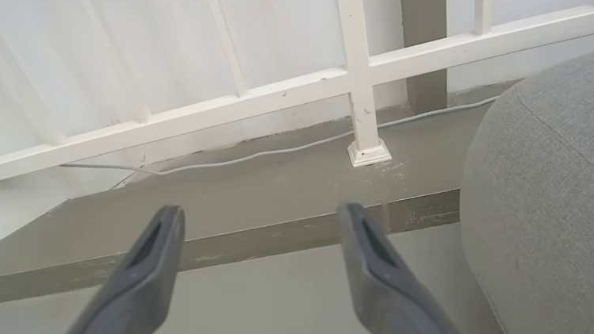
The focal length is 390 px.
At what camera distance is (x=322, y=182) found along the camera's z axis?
0.732 metres

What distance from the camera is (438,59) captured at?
2.160ft

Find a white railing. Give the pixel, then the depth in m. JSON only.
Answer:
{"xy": [358, 68], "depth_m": 0.663}

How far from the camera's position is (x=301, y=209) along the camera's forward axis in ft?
2.232

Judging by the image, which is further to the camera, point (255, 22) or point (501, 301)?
point (255, 22)

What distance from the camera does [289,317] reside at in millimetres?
581

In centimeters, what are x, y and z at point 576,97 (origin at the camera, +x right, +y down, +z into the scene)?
(21.5, -5.3, 32.7)

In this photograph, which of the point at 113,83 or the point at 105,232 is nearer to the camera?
the point at 105,232

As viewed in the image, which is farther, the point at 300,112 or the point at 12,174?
the point at 300,112

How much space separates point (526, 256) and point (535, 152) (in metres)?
0.082

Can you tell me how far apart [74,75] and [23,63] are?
0.107 meters

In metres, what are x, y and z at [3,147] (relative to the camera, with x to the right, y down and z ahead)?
(-0.642, -0.046, 0.777)

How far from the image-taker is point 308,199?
701mm

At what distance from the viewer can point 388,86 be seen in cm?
91.6

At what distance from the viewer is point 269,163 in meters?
0.833

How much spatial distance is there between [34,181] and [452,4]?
978mm

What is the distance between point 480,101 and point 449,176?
26.2 cm

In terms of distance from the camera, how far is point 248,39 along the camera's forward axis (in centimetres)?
87.0
